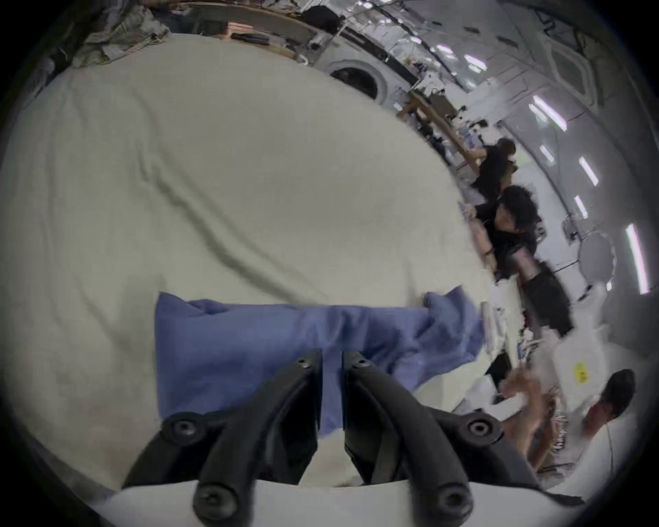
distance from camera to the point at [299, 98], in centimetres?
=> The point at [299, 98] sits about 32.1 cm away.
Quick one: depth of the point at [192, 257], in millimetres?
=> The point at [192, 257] sits about 131 mm away.
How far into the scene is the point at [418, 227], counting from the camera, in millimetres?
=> I'd estimate 358 mm.
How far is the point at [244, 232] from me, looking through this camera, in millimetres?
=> About 163 mm from the camera.
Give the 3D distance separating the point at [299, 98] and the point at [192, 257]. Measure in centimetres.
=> That's roughly 40.5 cm.
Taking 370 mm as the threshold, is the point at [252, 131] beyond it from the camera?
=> No
